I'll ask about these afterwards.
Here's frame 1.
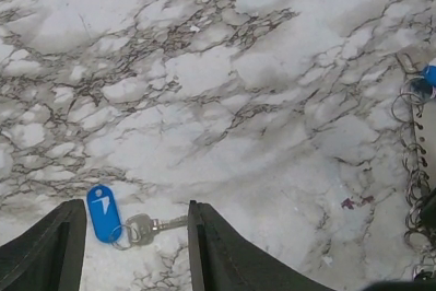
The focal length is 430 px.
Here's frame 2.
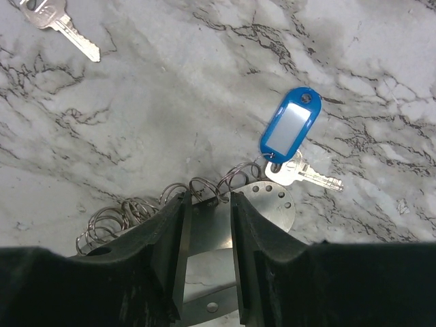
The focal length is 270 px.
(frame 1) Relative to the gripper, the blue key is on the left.
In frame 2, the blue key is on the right.
